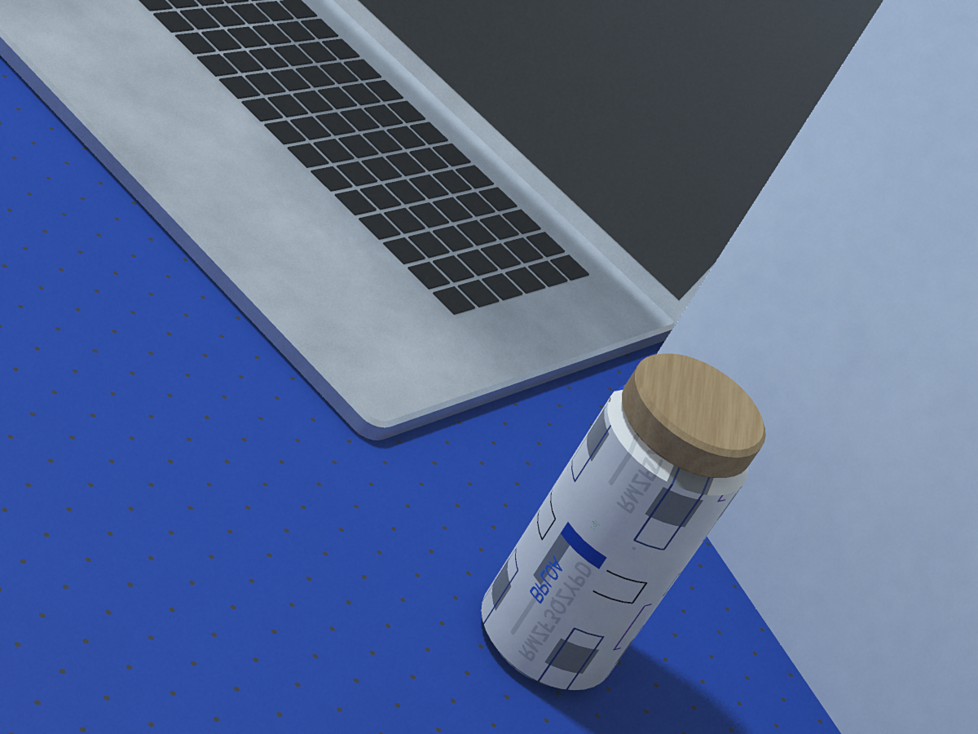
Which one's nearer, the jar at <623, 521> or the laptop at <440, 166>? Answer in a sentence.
The jar is closest.
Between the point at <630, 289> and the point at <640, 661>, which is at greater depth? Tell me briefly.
The point at <630, 289>, I'd say.
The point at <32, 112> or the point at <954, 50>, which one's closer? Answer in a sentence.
The point at <954, 50> is nearer the lens.
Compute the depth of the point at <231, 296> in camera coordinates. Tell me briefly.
Around 92.7 cm.
